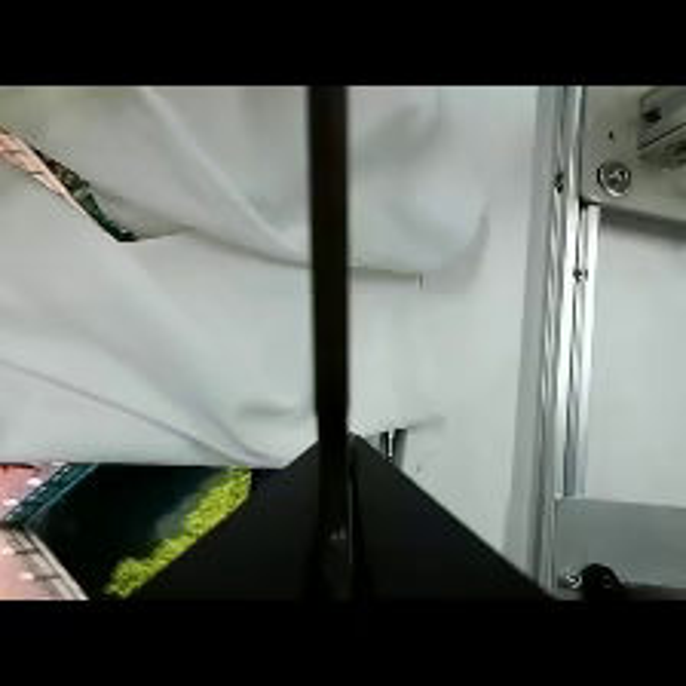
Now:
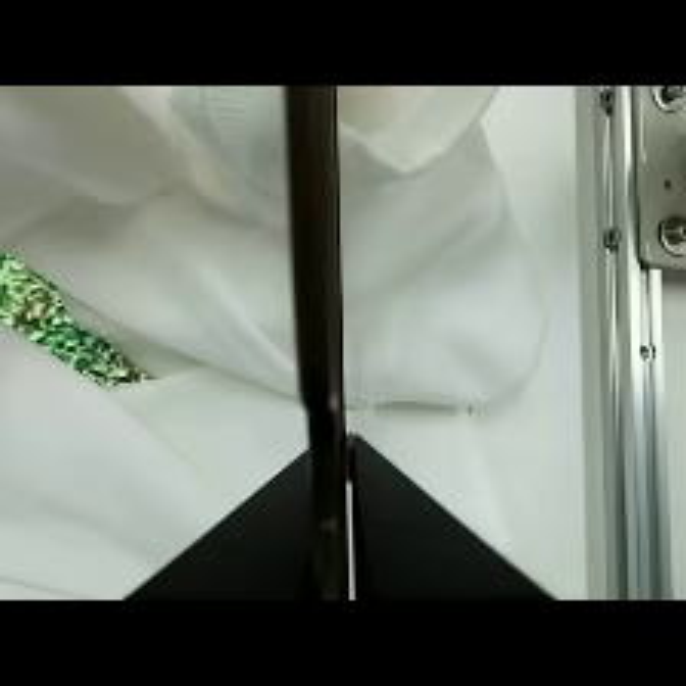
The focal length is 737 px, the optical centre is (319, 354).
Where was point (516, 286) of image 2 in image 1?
[456, 200]
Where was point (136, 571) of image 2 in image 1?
[122, 376]
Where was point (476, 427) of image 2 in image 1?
[418, 317]
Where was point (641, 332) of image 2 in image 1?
[576, 257]
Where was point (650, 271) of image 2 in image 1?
[589, 207]
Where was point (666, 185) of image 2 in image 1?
[610, 136]
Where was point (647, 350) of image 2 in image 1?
[580, 273]
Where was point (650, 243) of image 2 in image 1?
[590, 184]
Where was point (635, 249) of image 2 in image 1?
[576, 189]
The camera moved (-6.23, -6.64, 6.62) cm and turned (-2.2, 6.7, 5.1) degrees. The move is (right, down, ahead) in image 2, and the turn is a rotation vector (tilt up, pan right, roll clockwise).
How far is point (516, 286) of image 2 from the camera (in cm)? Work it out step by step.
Match in image 1: (456, 200)
Lens distortion: small
Without the rotation = (456, 200) rotated by (2.2, -6.7, -5.1) degrees = (354, 165)
Shift in x = 354 - 516 = -162 px
Pixels from centre = 354 - 319 = 35 px
Depth = (focal length * move right - pixels from centre * move ahead) / shift = (737 * (-6.23) - 35 * 6.62) / (-162) = (-4591.51 - 231.7) / (-162) = -4823.21 / (-162) = 29.8 cm
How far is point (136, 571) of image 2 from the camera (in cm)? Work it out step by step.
Match in image 1: (122, 376)
Lens distortion: small
Without the rotation = (122, 376) rotated by (2.2, -6.7, -5.1) degrees = (28, 370)
Shift in y = 370 - 571 = -201 px
Pixels from centre = 370 - 354 = 16 px
Depth = (focal length * move down - pixels from centre * move ahead) / shift = (737 * (-6.64) - 16 * 6.62) / (-201) = (-4893.68 - 105.92) / (-201) = -4999.6 / (-201) = 24.9 cm
